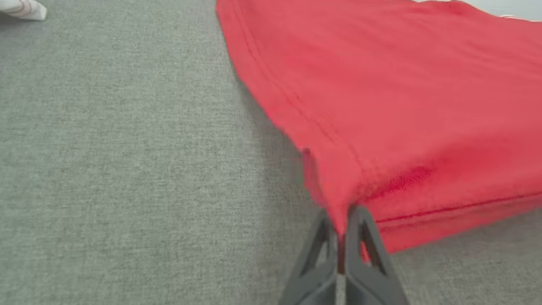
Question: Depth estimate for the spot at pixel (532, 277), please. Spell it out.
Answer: Fifteen centimetres

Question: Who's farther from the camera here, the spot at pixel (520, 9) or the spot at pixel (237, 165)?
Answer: The spot at pixel (520, 9)

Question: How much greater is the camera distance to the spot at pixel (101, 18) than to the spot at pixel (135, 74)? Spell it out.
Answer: Four centimetres

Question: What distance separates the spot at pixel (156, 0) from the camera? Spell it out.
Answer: Twenty-nine centimetres

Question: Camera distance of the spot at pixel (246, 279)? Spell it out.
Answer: Fourteen centimetres

